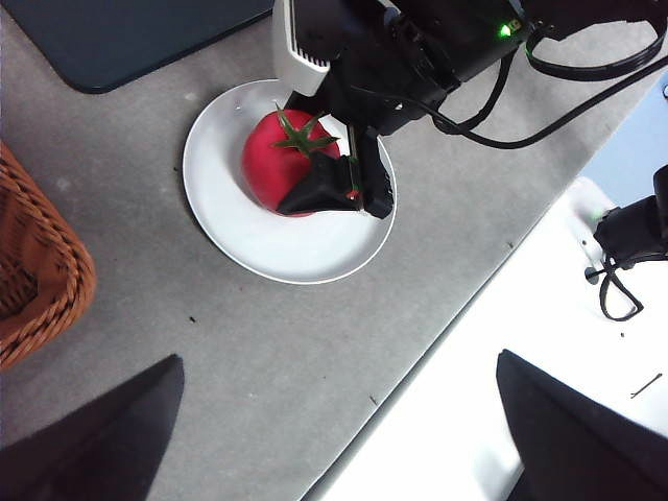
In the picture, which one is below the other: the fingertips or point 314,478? Point 314,478 appears below the fingertips in the picture.
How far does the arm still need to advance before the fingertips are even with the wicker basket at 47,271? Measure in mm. Projected onto the approach axis, the distance from the fingertips to the wicker basket at 47,271 comes to 169 mm.
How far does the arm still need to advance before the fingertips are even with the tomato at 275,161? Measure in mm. Projected onto the approach axis, the distance from the fingertips to the tomato at 275,161 comes to 251 mm.
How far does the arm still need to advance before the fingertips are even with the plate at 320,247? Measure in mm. Projected onto the approach axis, the distance from the fingertips to the plate at 320,247 comes to 279 mm.
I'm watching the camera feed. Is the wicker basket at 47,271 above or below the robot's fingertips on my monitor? In the image, the wicker basket at 47,271 is above the robot's fingertips.
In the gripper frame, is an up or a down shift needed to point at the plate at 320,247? In the gripper's own frame, the vertical direction toward the plate at 320,247 is down.
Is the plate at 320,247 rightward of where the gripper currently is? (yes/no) No.
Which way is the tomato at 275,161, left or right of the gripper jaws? The tomato at 275,161 is positioned to the gripper's left.
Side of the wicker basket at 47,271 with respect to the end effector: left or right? Relative to the gripper, the wicker basket at 47,271 is on the left.
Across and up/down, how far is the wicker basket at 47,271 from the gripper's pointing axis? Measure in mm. To center the wicker basket at 47,271 on the tool axis, the gripper moves 184 mm to the left and 45 mm down.
